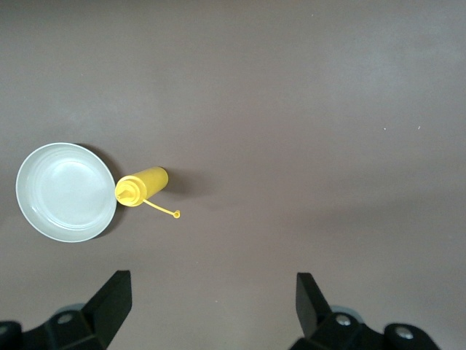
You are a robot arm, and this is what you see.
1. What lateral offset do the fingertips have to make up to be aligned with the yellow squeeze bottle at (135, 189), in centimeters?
Left: 13.5cm.
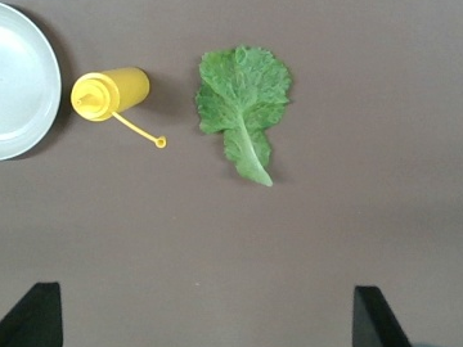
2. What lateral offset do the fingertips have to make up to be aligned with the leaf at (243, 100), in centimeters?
Right: 1.3cm.
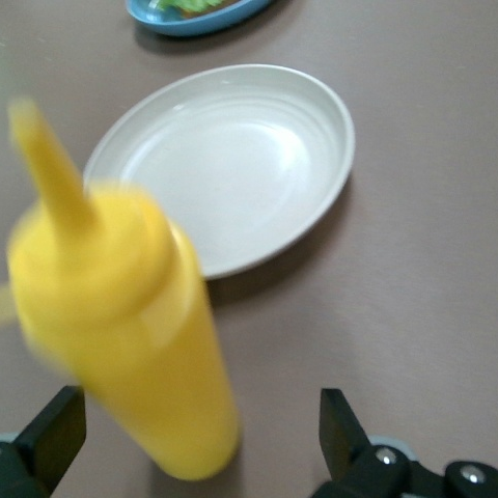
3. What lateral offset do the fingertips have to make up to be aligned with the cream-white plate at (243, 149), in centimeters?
Right: 2.0cm.
